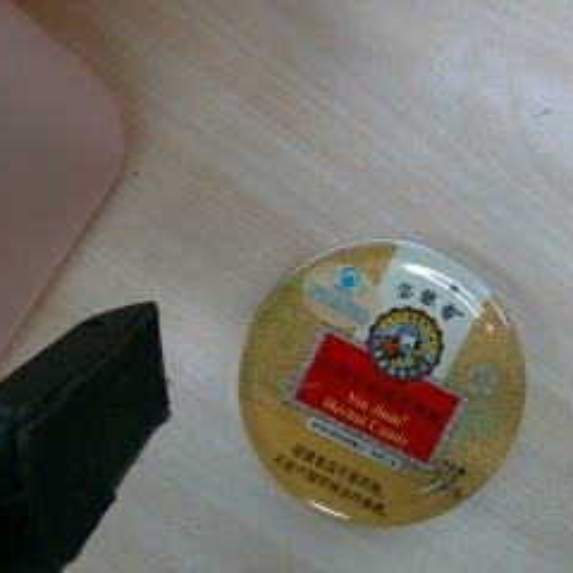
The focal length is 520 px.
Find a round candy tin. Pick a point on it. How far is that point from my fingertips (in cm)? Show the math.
Where the fingertips would meet: at (403, 316), depth ≈ 11.2 cm
Round candy tin: at (383, 368), depth ≈ 12.5 cm
Forward = object depth − fingertip depth = 12.5 − 11.2 = 1.3 cm
Right of the fingertips ≈ -0.4 cm
Down from the fingertips ≈ 1.3 cm
Distance = √(forward² + right² + down²) = √(1.3² + (-0.4)² + 1.3²) = 1.9 cm
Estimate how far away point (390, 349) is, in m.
0.125
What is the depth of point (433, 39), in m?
0.146
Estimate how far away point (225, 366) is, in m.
0.148
